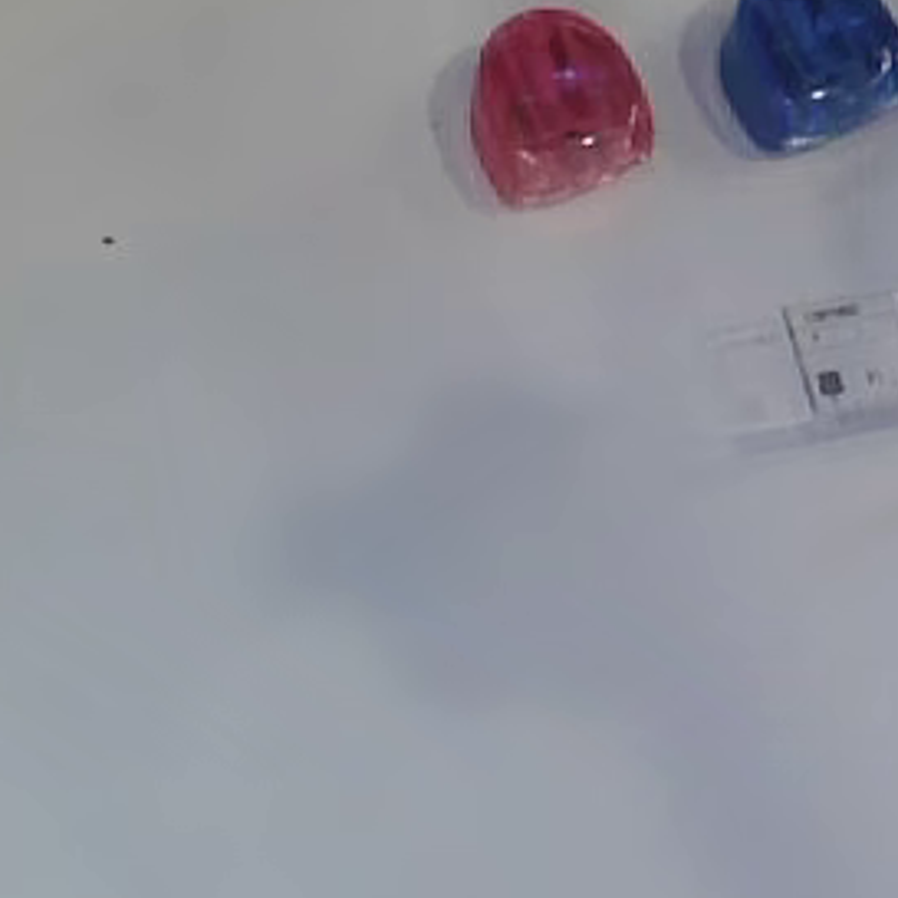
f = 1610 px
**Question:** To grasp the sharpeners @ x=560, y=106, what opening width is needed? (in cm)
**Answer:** The sharpeners @ x=560, y=106 is approximately 3.9 cm in width.

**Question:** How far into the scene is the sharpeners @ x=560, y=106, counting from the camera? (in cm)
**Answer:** From the viewpoint of this photo, the sharpeners @ x=560, y=106 is 36.0 cm away.

